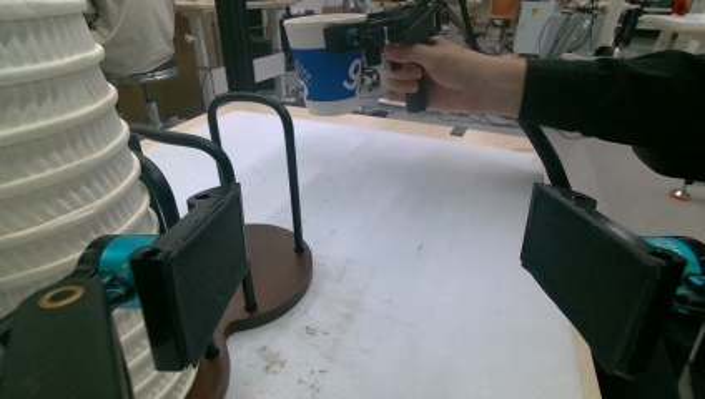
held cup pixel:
(328, 64)
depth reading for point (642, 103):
33.3 centimetres
